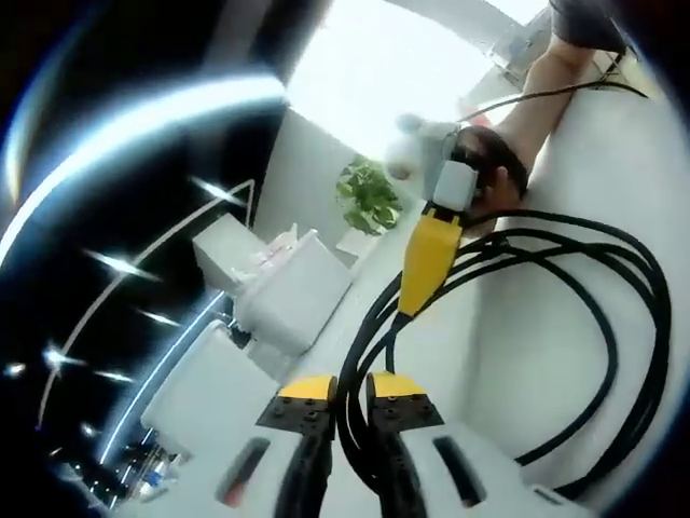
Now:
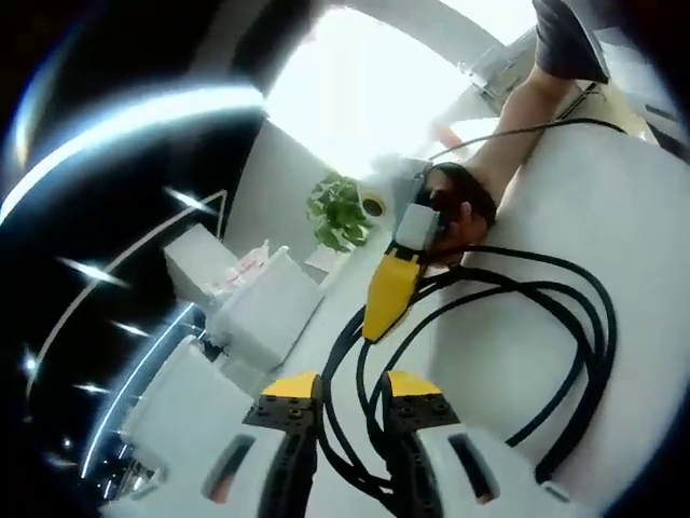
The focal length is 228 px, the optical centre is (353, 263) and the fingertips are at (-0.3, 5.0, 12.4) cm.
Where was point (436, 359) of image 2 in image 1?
[475, 341]
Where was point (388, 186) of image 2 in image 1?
[418, 148]
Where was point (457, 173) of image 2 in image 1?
[488, 136]
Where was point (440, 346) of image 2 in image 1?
[480, 326]
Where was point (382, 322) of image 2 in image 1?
[421, 291]
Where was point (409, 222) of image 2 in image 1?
[446, 180]
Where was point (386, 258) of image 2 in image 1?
[424, 219]
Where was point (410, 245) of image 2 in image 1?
[449, 205]
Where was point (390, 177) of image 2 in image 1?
[420, 138]
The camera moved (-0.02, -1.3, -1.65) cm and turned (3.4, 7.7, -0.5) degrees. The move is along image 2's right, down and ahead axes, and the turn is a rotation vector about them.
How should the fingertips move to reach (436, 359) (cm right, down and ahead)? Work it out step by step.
Same point in image 1: (475, 341)
Lens distortion: too large to triangulate
Depth ≈ 15.2 cm
Right of the camera ≈ 6.2 cm
Down from the camera ≈ 7.2 cm
From the fingertips = (right, down, depth) - fingertips = (6.2, 7.2, 15.2) - (-0.3, 5.0, 12.4) = (6.5, 2.2, 2.8) cm
Between the fingers? no
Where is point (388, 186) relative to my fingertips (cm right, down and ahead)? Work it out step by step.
Same point in image 1: (418, 148)
Lens distortion: too large to triangulate
Depth ≈ 19.9 cm
Right of the camera ≈ 3.2 cm
Down from the camera ≈ -7.1 cm
From the fingertips = (right, down, depth) - fingertips = (3.2, -7.1, 19.9) - (-0.3, 5.0, 12.4) = (3.5, -12.1, 7.5) cm
Between the fingers? no
